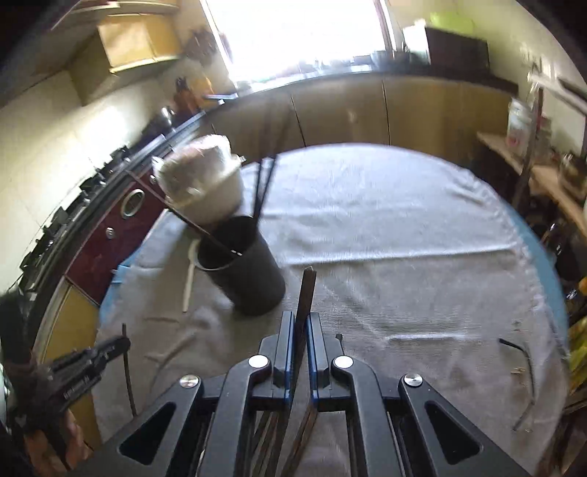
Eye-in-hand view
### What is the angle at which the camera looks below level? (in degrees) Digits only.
42

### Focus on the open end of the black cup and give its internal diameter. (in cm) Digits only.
6.9

